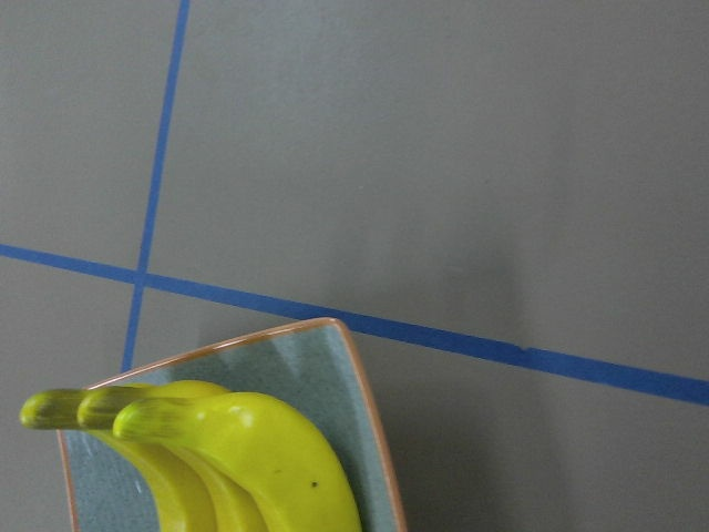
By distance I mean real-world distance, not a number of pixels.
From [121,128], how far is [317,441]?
300mm

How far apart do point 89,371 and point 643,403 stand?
359 mm

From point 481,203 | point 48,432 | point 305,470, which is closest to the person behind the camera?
point 305,470

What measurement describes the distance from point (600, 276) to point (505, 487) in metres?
0.113

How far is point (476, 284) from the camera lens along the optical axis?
26.7 centimetres

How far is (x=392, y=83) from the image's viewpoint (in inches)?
11.59

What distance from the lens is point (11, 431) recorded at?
0.412 meters

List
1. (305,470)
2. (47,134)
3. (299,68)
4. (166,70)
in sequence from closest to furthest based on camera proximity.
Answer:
(305,470)
(299,68)
(166,70)
(47,134)

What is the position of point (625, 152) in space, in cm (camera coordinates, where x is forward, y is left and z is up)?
(24.2, -12.8, 5.5)

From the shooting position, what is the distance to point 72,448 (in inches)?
11.59

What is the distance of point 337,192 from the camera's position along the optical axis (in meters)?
0.305

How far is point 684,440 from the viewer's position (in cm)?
22.5

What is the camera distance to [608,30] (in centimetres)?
24.8

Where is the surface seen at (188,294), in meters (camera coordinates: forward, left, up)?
(0.346, 0.111, -0.018)

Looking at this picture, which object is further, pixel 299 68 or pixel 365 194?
pixel 299 68

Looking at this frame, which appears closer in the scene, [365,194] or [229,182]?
[365,194]

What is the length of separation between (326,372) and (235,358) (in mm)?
52

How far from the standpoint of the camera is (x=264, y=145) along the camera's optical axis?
32.9 centimetres

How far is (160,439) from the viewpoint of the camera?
0.641 feet

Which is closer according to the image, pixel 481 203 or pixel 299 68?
pixel 481 203

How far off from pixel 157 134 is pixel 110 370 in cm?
17.4

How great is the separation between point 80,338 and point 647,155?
1.273ft

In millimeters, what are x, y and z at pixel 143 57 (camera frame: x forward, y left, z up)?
(382, 157, 157)
